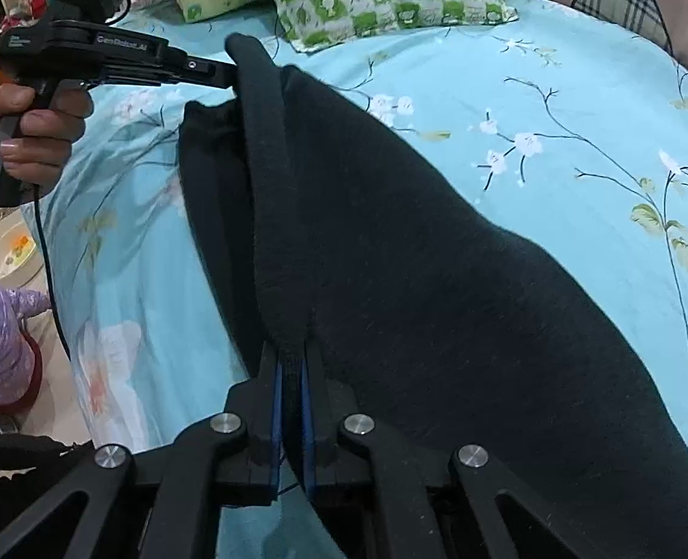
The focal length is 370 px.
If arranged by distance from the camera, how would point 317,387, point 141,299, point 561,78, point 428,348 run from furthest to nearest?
point 561,78
point 141,299
point 428,348
point 317,387

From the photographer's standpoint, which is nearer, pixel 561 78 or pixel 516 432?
pixel 516 432

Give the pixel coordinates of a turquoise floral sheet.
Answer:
[593,112]

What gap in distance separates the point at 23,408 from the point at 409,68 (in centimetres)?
136.4

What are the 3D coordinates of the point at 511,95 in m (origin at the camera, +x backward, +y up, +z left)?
(-0.298, 0.170, -0.168)

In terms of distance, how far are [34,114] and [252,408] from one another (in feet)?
0.790

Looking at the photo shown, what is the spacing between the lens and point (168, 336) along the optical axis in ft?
0.573

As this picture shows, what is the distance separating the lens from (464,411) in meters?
0.131

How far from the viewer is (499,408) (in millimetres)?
127

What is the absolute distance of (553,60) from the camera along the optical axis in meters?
0.339

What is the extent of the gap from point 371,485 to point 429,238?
120 mm

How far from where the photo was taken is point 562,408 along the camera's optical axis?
0.120 metres

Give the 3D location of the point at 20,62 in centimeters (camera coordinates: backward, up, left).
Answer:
(-13.4, 13.7, 19.8)

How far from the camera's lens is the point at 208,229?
0.668 ft

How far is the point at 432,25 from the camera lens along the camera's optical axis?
1.357ft

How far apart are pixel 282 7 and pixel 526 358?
0.466 metres

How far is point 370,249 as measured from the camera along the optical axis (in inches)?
6.84

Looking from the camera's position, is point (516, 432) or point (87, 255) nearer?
point (516, 432)
